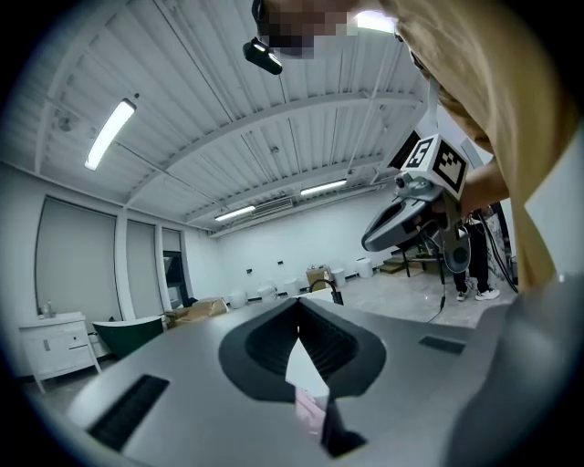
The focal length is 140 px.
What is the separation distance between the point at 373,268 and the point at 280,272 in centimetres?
293.6

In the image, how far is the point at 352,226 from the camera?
4267 mm

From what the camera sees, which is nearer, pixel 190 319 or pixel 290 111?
pixel 290 111

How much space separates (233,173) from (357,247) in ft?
13.03

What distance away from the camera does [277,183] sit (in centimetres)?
307.3

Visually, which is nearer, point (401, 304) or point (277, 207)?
point (401, 304)

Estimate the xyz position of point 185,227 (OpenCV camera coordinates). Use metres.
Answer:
(-3.193, -0.111, 3.434)

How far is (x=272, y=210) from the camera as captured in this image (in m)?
3.98

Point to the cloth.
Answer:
[311,411]

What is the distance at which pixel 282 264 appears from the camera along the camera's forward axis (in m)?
4.32

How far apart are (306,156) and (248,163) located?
1.12 metres

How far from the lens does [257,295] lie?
4.25 meters

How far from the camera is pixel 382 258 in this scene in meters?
3.92

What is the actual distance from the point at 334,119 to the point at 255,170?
168.6cm

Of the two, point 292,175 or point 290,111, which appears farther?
point 292,175

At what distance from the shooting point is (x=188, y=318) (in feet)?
5.73

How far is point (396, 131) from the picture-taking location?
2.13 m

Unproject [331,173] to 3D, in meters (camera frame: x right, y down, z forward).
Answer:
(0.873, -1.355, 3.035)
